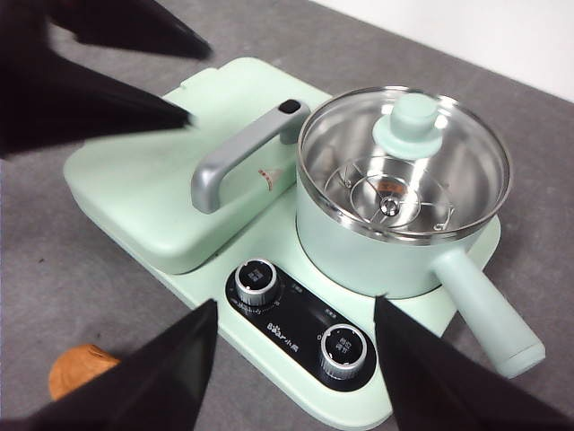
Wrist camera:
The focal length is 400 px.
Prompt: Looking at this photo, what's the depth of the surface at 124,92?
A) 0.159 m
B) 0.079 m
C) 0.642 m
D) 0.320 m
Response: A

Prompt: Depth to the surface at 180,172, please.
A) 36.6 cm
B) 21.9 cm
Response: A

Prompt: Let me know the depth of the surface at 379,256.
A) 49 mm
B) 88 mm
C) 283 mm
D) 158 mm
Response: C

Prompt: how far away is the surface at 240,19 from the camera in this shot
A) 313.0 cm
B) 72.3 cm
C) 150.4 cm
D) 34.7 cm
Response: B

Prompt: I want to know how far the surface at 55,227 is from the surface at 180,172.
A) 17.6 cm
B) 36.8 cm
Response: A

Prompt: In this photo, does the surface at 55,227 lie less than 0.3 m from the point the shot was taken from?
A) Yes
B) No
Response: B

